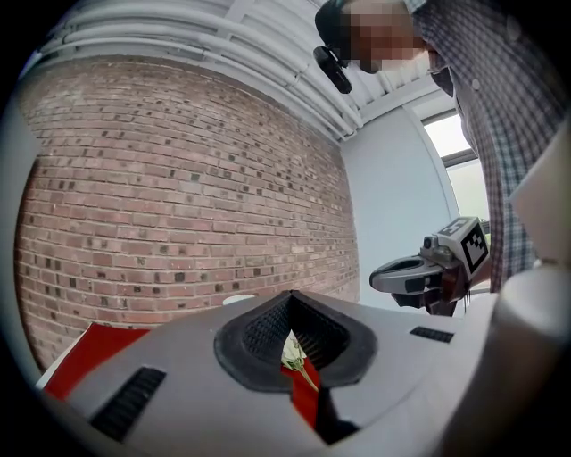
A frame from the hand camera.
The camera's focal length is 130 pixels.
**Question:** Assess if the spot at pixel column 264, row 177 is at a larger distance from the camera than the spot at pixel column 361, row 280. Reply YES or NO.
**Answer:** NO.

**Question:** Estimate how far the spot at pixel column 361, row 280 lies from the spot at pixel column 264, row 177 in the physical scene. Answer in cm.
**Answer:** Approx. 155.8 centimeters.

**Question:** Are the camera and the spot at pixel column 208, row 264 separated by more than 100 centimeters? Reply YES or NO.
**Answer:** NO.

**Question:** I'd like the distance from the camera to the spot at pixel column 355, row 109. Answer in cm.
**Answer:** Approx. 134.1 centimeters.

